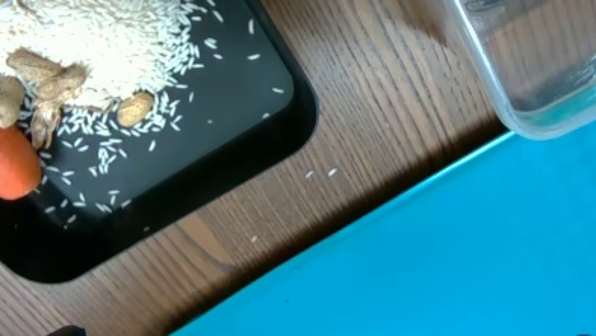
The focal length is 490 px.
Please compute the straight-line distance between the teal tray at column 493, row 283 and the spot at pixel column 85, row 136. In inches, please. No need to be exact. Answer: approx. 11 in
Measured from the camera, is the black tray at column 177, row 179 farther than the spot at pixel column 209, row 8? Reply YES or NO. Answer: YES
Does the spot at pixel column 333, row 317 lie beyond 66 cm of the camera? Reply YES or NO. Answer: NO
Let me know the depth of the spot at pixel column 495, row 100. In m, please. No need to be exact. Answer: approx. 0.18 m
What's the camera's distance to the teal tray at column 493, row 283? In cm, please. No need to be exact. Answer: approx. 34 cm
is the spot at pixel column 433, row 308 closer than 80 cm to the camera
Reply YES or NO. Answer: YES
